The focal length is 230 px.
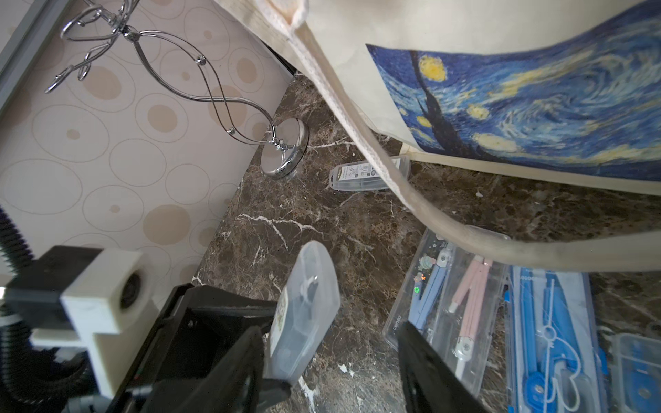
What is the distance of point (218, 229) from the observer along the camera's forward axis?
0.63m

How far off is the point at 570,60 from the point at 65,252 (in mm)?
245

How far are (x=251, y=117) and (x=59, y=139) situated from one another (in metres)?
0.40

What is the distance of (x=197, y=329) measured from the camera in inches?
7.10

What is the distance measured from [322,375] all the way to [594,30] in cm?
35.9

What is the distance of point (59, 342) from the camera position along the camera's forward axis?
11.7cm

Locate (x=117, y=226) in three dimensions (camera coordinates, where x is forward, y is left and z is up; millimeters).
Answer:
(541, 496, -47)

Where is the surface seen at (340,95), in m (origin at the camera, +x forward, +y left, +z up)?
(0.117, -0.006, 0.051)

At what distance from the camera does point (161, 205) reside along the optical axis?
58.8 centimetres

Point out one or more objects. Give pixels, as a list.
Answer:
- rope handle (536, 256)

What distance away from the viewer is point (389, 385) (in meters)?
0.25

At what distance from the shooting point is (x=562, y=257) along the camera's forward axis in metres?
0.12

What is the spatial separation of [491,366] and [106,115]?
742 millimetres

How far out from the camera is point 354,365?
0.917 ft

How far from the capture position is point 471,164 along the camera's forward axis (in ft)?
0.89

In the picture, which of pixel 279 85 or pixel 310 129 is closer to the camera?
pixel 310 129

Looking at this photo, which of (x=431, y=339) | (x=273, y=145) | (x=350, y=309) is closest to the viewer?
(x=431, y=339)

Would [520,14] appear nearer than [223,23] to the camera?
Yes
